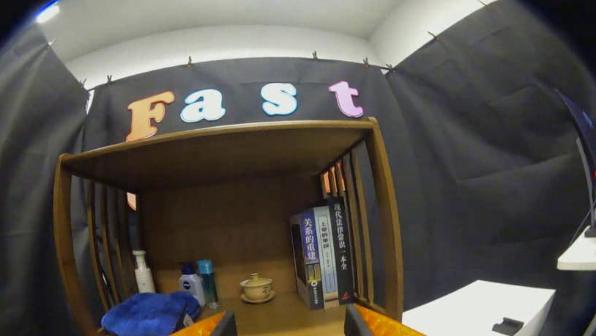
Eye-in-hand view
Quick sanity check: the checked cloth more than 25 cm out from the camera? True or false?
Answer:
Can't see any checked cloth
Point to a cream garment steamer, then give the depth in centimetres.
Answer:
Can't see any cream garment steamer
need distance the teacup located at (255, 286) to point (398, 195)
Roughly is fine.
Answer:
98 cm
Where in the image do you see the blue cloth, and how far from the camera (in centimetres)?
Answer:
(148, 314), 32 cm
